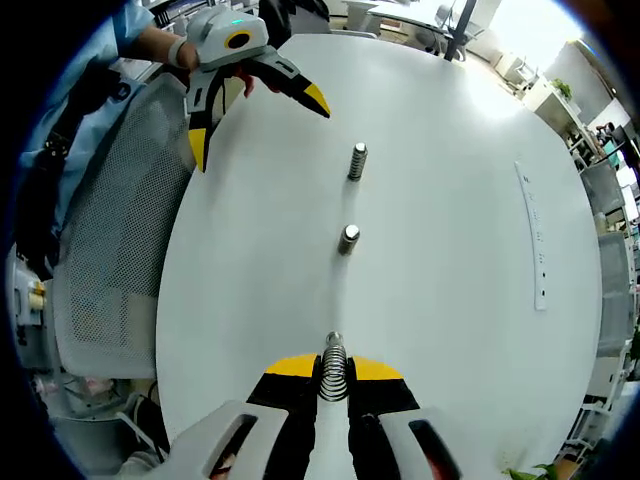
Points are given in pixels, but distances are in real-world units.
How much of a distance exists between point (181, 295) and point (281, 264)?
140 millimetres

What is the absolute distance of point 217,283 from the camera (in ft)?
0.724

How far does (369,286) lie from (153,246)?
312 mm

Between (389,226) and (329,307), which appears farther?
(389,226)

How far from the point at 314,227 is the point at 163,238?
241 millimetres

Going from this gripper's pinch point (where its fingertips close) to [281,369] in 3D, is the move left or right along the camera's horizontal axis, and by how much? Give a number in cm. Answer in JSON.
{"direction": "left", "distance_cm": 2.6}

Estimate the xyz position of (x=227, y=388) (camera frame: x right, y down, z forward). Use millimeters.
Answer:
(-122, 159, 194)

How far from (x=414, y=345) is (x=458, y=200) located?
0.669ft

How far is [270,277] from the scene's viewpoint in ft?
0.737

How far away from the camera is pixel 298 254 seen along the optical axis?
23.1cm

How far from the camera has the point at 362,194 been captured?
0.249 metres

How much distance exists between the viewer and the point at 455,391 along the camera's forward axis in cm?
19.8

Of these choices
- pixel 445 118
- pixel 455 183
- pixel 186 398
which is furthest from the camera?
pixel 445 118

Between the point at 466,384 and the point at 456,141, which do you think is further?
the point at 456,141

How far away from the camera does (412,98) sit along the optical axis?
301 millimetres

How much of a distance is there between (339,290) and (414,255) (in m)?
0.097

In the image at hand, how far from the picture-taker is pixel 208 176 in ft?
0.822

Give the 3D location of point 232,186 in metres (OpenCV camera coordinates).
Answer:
(-0.128, -0.090, 0.247)

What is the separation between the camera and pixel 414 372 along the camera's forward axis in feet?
0.675

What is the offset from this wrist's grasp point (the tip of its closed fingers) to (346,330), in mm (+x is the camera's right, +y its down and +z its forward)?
(14, 18, 90)

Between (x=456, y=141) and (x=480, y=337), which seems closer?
(x=480, y=337)

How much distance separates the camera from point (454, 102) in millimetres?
311

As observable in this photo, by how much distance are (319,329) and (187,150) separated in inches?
13.71

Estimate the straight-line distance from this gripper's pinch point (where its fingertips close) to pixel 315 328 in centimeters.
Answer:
9.3

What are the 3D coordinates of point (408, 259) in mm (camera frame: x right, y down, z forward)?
(91, 5, 233)

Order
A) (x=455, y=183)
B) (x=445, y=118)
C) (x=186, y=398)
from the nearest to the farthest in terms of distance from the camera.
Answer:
(x=186, y=398) → (x=455, y=183) → (x=445, y=118)

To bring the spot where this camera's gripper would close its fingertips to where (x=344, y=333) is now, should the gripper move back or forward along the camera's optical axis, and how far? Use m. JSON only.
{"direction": "forward", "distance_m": 0.089}
